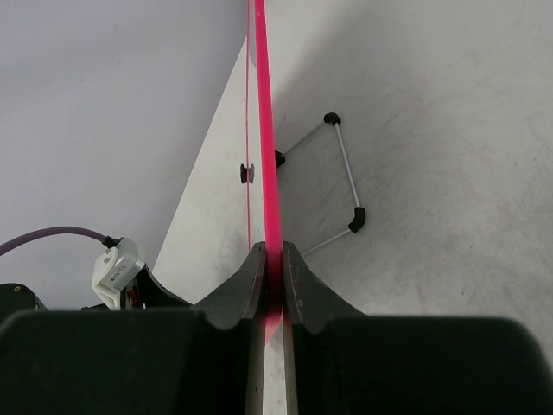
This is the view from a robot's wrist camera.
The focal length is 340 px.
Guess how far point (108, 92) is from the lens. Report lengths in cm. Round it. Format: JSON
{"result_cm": 64}
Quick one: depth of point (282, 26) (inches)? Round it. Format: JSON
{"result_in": 23}
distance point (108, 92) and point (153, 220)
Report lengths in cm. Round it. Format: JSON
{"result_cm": 28}
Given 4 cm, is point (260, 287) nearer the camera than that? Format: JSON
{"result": false}
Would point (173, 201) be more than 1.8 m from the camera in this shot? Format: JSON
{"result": false}
